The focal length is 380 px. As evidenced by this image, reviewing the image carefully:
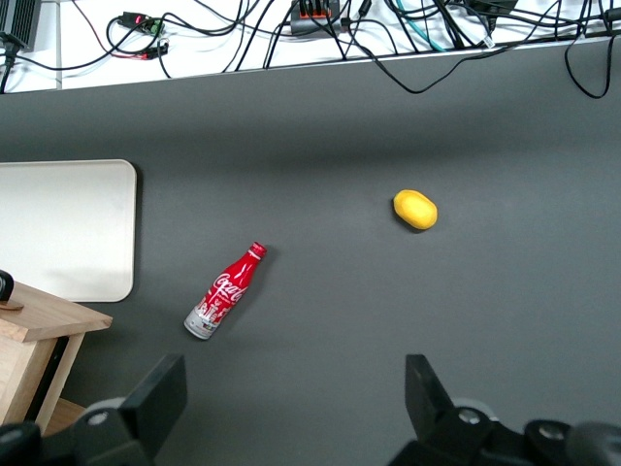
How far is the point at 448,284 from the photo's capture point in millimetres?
682

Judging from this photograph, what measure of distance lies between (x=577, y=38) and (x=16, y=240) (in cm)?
115.7

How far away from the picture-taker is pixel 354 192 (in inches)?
27.75

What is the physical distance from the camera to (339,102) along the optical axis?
72.4 centimetres

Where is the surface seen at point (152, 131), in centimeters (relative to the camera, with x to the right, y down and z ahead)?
(-31.9, -20.1, 73.1)

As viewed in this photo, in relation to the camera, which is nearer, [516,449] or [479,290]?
[516,449]

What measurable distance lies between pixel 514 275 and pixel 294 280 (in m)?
0.403

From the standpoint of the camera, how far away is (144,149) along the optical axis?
0.728m

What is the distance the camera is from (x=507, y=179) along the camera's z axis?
69.7 cm

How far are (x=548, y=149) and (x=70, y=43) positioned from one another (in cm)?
97.7

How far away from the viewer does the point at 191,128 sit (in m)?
0.729

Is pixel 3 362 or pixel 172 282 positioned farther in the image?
pixel 172 282

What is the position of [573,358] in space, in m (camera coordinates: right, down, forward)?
(0.463, 0.224, 0.661)

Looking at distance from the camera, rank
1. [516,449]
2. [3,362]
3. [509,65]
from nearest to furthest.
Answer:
[516,449]
[3,362]
[509,65]

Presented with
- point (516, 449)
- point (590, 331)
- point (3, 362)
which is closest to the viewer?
point (516, 449)

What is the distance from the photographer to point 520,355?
2.182 ft

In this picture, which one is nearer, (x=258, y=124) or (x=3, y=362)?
(x=3, y=362)

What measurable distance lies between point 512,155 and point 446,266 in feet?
0.808

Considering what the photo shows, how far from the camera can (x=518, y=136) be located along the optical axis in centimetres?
70.5

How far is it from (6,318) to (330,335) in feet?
1.532

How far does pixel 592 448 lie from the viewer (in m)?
0.083

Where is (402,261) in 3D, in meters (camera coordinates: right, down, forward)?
(0.161, 0.052, 0.689)

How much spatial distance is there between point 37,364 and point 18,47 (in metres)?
0.689
